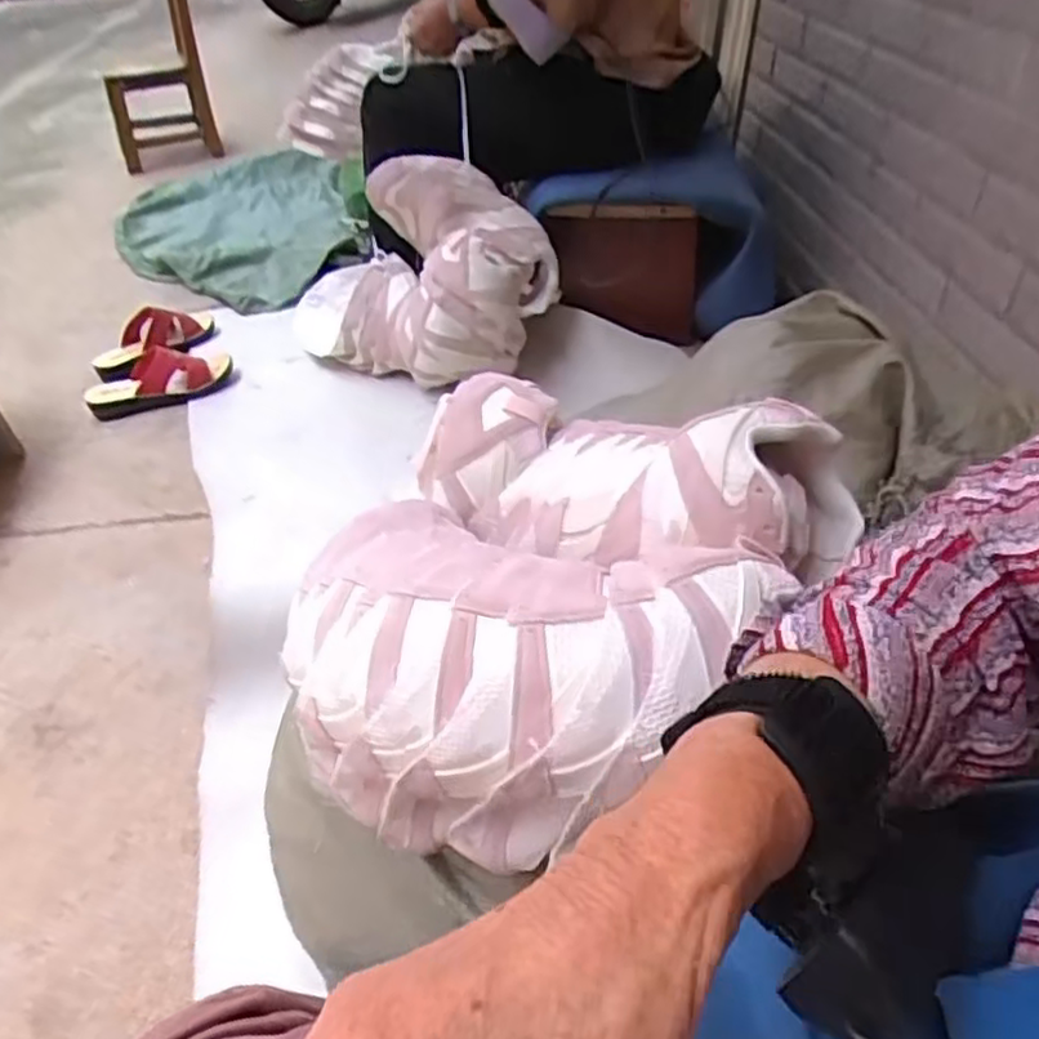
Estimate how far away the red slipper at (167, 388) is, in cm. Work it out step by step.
Edge pixels: (83, 396), (233, 361)
True size across the line of sight ≈ 25.8 cm
Size in the image = √((233 − 83)² + (396 − 361)²) = 154 px
Focal length ≈ 850 px
Distance from the camera = focal length × true size / size in the image = 850 × 25.8 / 154 = 142.4 cm
